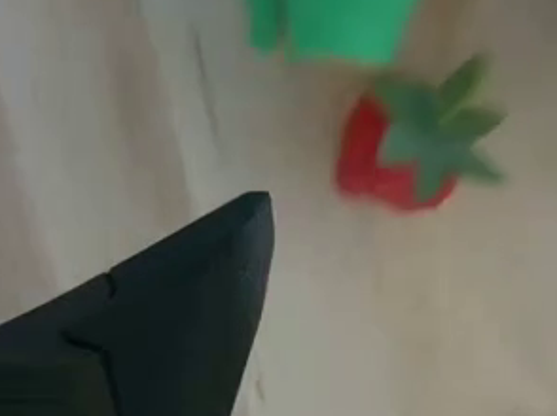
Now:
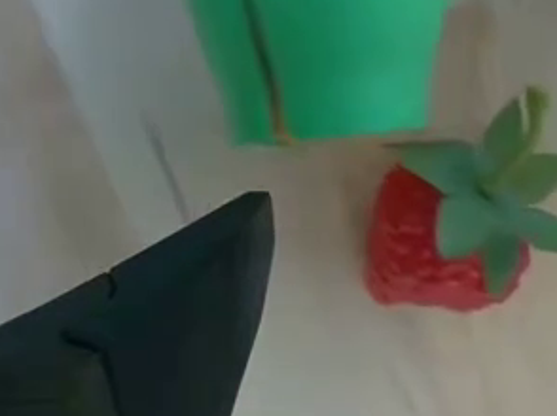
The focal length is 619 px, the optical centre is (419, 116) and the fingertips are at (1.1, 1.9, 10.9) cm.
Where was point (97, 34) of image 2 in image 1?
out of view
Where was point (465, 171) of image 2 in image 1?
[419, 106]
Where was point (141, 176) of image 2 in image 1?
[181, 68]
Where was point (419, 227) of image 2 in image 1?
[373, 138]
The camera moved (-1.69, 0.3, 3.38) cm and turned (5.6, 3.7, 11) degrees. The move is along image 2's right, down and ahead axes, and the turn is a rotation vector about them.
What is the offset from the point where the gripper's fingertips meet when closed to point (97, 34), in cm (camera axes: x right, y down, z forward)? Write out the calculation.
In image 1: out of view, so can't triangulate
Estimated depth ≈ 12.5 cm
Right of the camera = (x − centre x) × depth / focal length = (97 − 419) × 12.5 / 619 = -6.5 cm
Down from the camera = (y − centre y) × depth / focal length = (34 − 116) × 12.5 / 619 = -1.7 cm
From the fingertips = (right, down, depth) − fingertips = (-6.5, -1.7, 12.5) − (1.1, 1.9, 10.9) = (-7.6, -3.6, 1.6) cm
Between the fingers? no
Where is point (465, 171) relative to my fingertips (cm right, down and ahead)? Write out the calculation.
In image 1: (419, 106)
Lens distortion: small
With the camera's turn undone = (419, 106) rotated by (-5.6, -3.7, -11) degrees = (383, 170)
Disparity in x = 383 − 465 = -82 px
Pixels from centre = 383 − 419 = -36 px
Depth = (focal length × move right − pixels from centre × move ahead) / disparity = (619 × (-1.69) − (-36) × 3.38) / (-82) = (-1046.11 − (-121.68)) / (-82) = -924.43 / (-82) = 11.3 cm
Right of the camera = (x − centre x) × depth / focal length = (465 − 419) × 11.3 / 619 = 0.8 cm
Down from the camera = (y − centre y) × depth / focal length = (171 − 116) × 11.3 / 619 = 1.0 cm
From the fingertips = (right, down, depth) − fingertips = (0.8, 1.0, 11.3) − (1.1, 1.9, 10.9) = (-0.3, -0.9, 0.4) cm
Between the fingers? maybe
